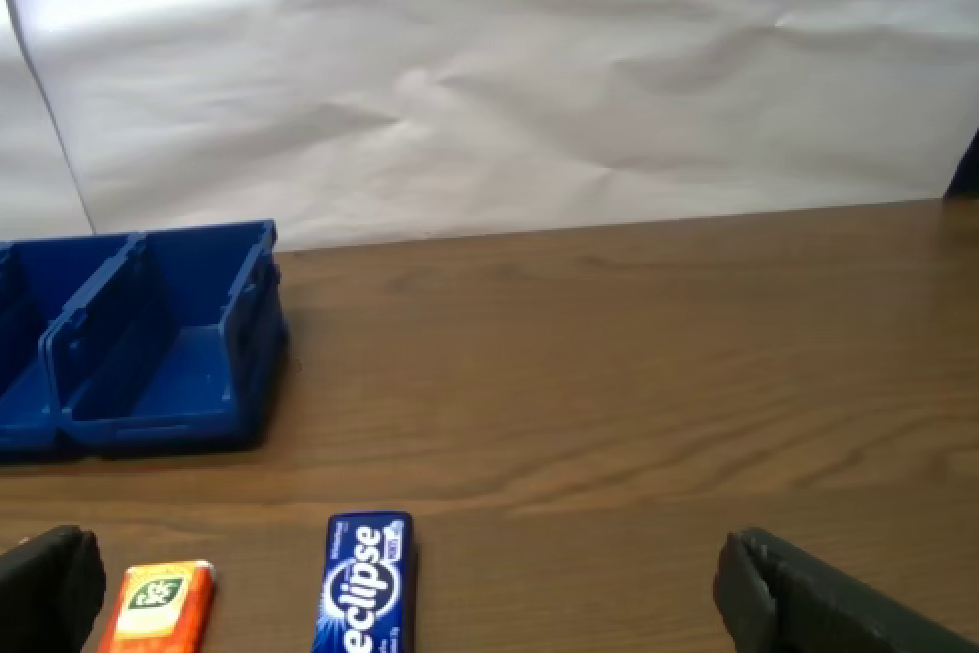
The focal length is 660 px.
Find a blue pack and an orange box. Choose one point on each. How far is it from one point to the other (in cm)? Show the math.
Blue pack: pixel (365, 591), depth ~ 26.2 cm
Orange box: pixel (153, 617), depth ~ 26.6 cm
Offset in the image plane ~ 8.8 cm
Depth offset = 26.6 - 26.2 = 0.4 cm
Distance = sqrt(offset in the image plane**2 + depth offset**2) = sqrt(8.8**2 + 0.4**2) = 8.8 cm
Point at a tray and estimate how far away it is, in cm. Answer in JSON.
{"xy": [45, 351], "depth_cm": 34.0}
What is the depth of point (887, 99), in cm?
56.6
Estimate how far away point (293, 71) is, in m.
0.529
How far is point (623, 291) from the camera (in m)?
0.512
